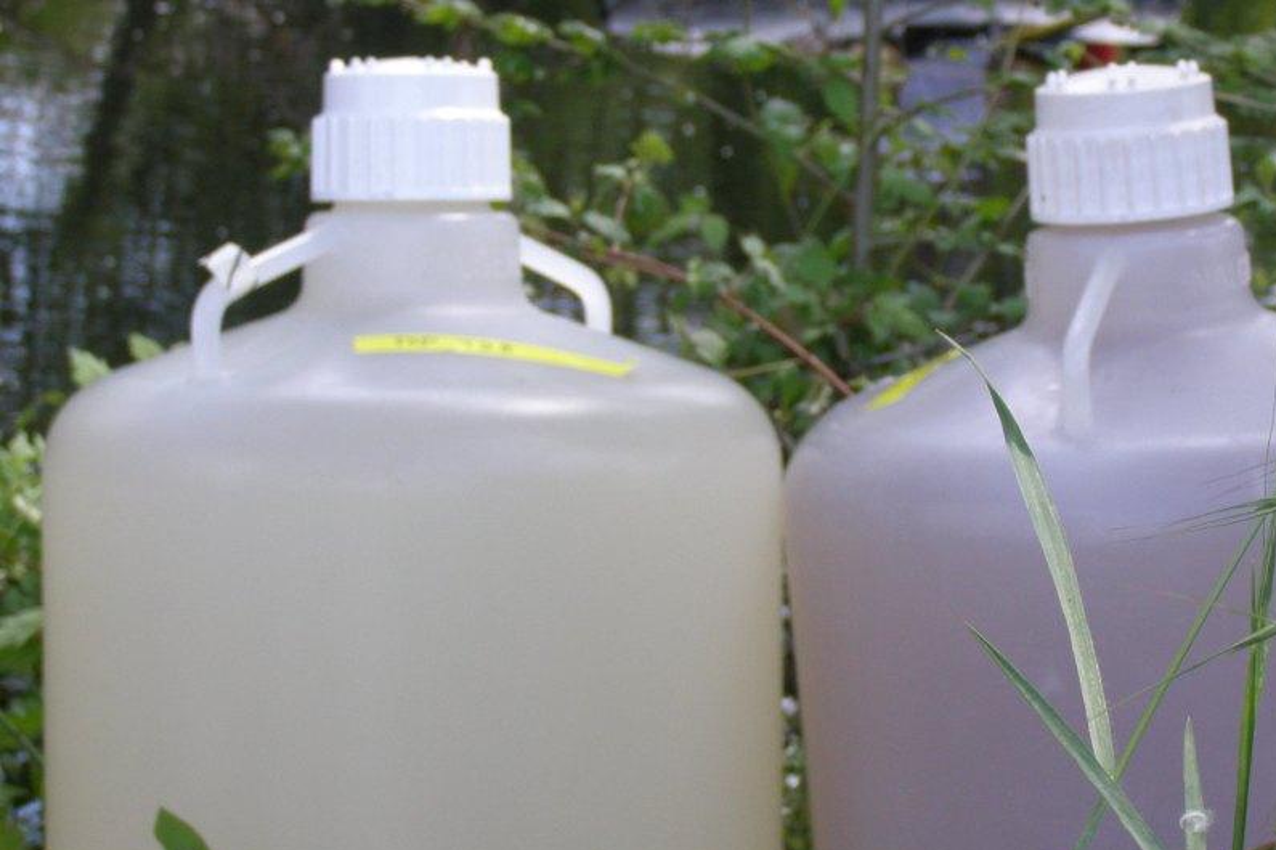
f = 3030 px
1. i need the depth for the white plastic carboy seen at <430, 712>
In cm, please.
149 cm
2. What's the straight distance from the white plastic carboy seen at <430, 712> over to the spot at pixel <392, 339>? In cm, please.
20 cm
3. Depth reading at the spot at pixel <950, 828>? In cm, please.
150 cm
4. Estimate depth: the white screw cap seen at <1127, 146>. In cm, please.
150 cm
